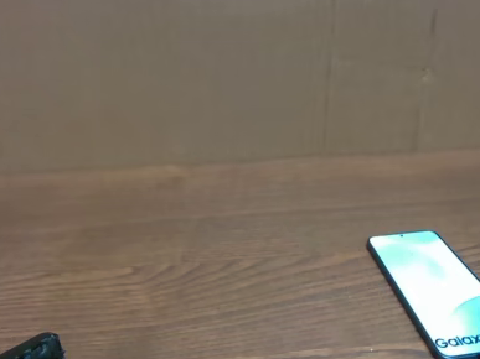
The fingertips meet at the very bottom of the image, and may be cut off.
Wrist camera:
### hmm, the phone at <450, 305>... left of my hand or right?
right

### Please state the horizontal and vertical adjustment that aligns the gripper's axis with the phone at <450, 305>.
0.157 m right, 0.142 m down

